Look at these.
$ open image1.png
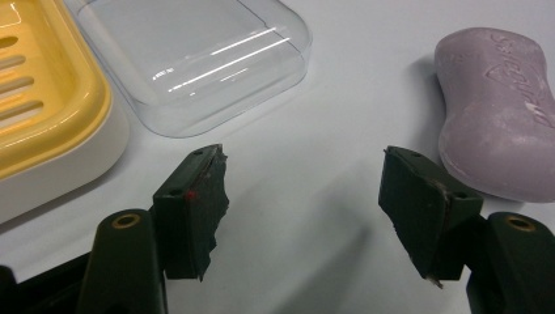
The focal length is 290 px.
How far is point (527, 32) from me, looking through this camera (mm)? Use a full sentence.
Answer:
The z-distance from the camera to point (527, 32) is 197 mm.
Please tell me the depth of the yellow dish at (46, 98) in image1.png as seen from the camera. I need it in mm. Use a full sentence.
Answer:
From where the picture was taken, the yellow dish at (46, 98) in image1.png is about 124 mm away.
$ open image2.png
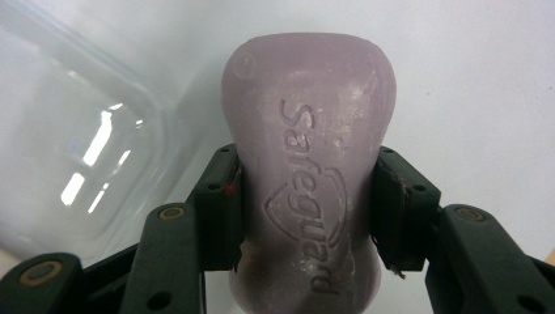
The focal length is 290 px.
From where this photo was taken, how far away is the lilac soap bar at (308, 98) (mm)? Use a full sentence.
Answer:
The camera sees the lilac soap bar at (308, 98) at a depth of 68 mm.
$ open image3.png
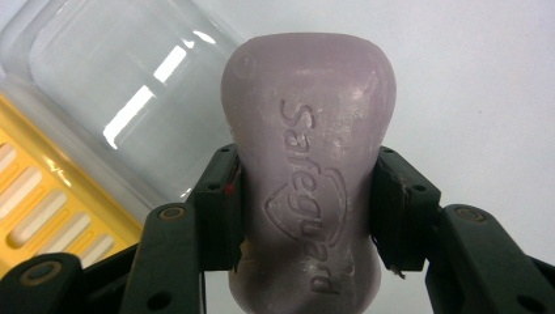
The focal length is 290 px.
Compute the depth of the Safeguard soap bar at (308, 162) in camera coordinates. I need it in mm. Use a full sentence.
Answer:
The camera sees the Safeguard soap bar at (308, 162) at a depth of 70 mm.
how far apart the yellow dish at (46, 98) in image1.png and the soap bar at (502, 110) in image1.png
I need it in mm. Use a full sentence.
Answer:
Going straight from the yellow dish at (46, 98) in image1.png to the soap bar at (502, 110) in image1.png covers 188 mm.
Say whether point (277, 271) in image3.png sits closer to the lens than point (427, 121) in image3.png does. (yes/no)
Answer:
yes
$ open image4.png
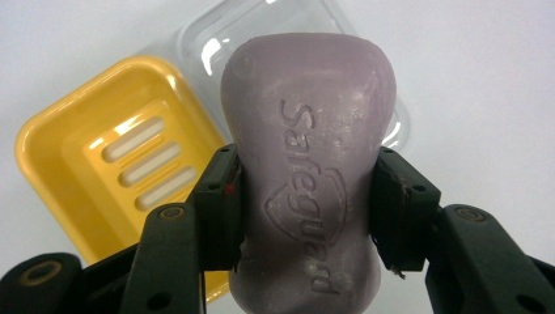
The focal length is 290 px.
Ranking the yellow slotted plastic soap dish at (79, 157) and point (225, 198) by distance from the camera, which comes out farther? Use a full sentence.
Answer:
Checking the yellow slotted plastic soap dish at (79, 157) against point (225, 198), the farther from the camera turns out to be the yellow slotted plastic soap dish at (79, 157).
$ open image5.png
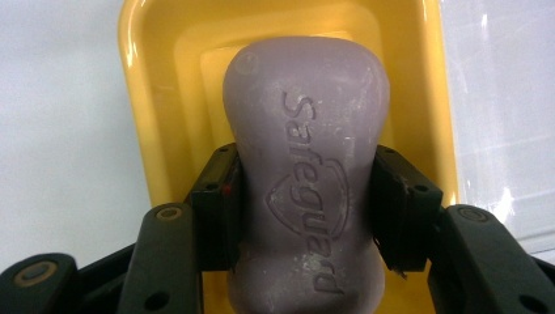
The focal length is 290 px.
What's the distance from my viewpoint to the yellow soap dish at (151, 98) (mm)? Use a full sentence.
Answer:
The distance between the lens and the yellow soap dish at (151, 98) is 79 mm.
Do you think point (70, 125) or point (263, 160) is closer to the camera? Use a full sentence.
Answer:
Of point (70, 125) and point (263, 160), the one in front from the camera's view is point (263, 160).
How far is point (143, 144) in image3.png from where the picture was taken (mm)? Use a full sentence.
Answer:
Point (143, 144) in image3.png lies at roughly 162 mm from the camera.
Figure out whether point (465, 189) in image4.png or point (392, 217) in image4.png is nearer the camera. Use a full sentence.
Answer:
Of point (392, 217) in image4.png and point (465, 189) in image4.png, the camera is closer to point (392, 217) in image4.png.
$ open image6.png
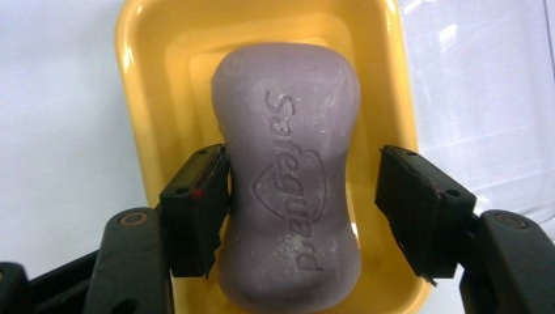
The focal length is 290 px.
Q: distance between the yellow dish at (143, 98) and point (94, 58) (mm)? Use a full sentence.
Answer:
In the real scene, the yellow dish at (143, 98) and point (94, 58) are separated by 52 mm, point to point.
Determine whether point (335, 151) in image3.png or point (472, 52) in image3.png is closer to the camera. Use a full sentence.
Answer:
In the comparison between point (335, 151) in image3.png and point (472, 52) in image3.png, the closer to the camera is point (335, 151) in image3.png.
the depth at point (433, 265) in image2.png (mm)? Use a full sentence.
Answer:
From where the picture was taken, point (433, 265) in image2.png is about 69 mm away.
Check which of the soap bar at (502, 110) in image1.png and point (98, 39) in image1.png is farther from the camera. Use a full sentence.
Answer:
In terms of distance to the camera, between the soap bar at (502, 110) in image1.png and point (98, 39) in image1.png the larger belongs to point (98, 39) in image1.png.
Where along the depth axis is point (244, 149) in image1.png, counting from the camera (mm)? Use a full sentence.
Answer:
The camera is separated from point (244, 149) in image1.png by 127 mm.
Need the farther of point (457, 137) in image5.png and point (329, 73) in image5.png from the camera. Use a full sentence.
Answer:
Of the two, point (457, 137) in image5.png and point (329, 73) in image5.png, the farther is point (457, 137) in image5.png.
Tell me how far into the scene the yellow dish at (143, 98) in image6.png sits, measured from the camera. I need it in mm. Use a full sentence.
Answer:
The yellow dish at (143, 98) in image6.png is at a depth of 86 mm.
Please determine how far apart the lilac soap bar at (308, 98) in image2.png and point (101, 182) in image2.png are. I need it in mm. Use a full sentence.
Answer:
The 3D distance between the lilac soap bar at (308, 98) in image2.png and point (101, 182) in image2.png comes to 116 mm.
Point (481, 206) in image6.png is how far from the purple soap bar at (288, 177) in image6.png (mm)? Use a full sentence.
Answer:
Going straight from the purple soap bar at (288, 177) in image6.png to point (481, 206) in image6.png covers 119 mm.
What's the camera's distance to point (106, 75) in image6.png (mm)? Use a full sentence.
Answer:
The depth of point (106, 75) in image6.png is 118 mm.
